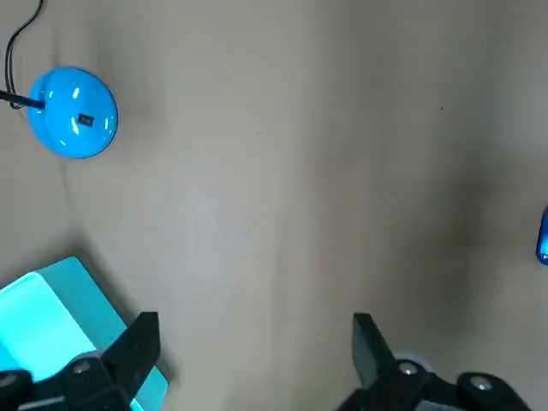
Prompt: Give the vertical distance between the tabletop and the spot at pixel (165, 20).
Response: 0.0 centimeters.

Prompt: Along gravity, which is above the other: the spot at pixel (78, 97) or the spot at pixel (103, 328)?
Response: The spot at pixel (103, 328).

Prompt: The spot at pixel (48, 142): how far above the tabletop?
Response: 1.5 centimeters.

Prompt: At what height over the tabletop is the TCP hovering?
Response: 41.3 centimeters.

